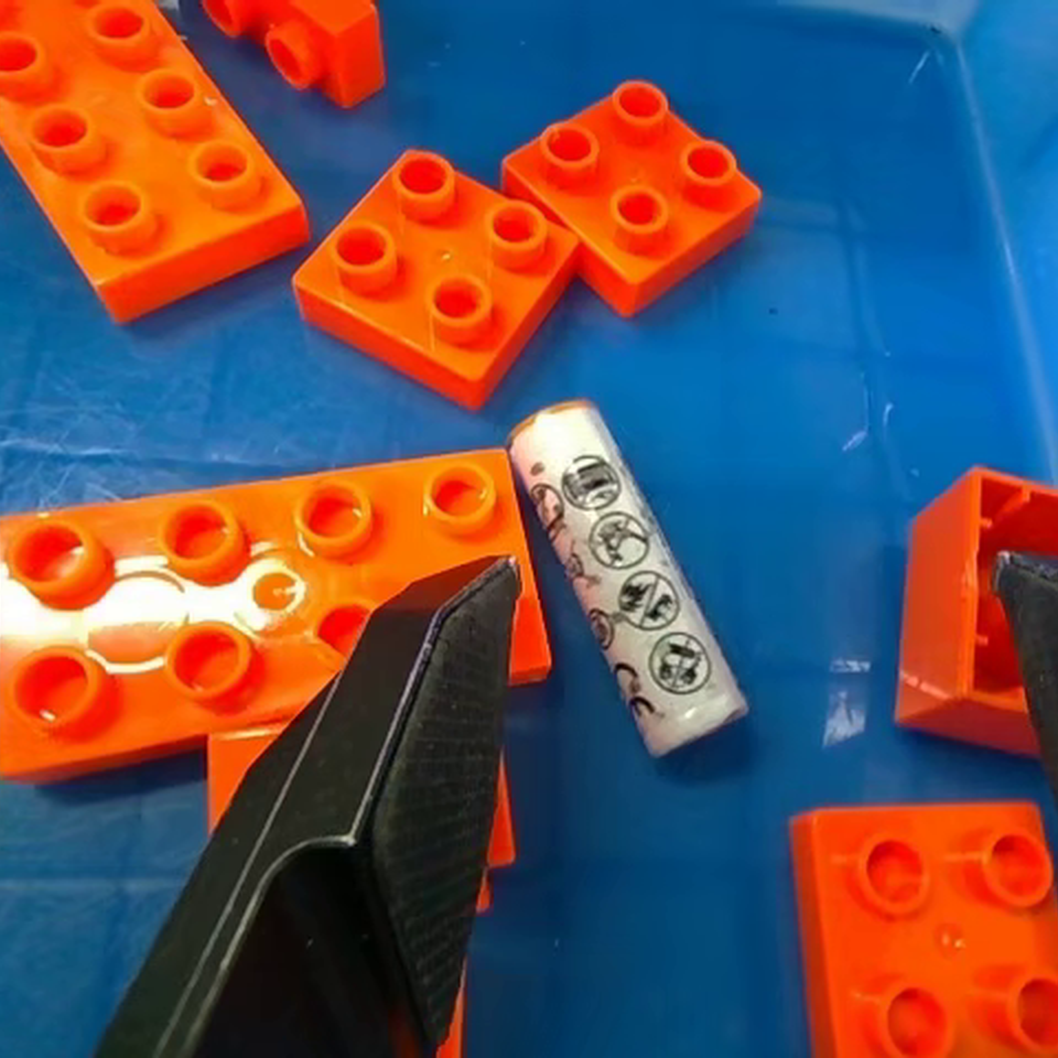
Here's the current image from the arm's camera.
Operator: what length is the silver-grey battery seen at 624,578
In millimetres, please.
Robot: I'd put the silver-grey battery seen at 624,578 at 53 mm.
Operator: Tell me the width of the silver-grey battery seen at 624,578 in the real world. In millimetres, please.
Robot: Approximately 14 mm.
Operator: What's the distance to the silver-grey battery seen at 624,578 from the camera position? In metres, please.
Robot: That's 0.122 m.
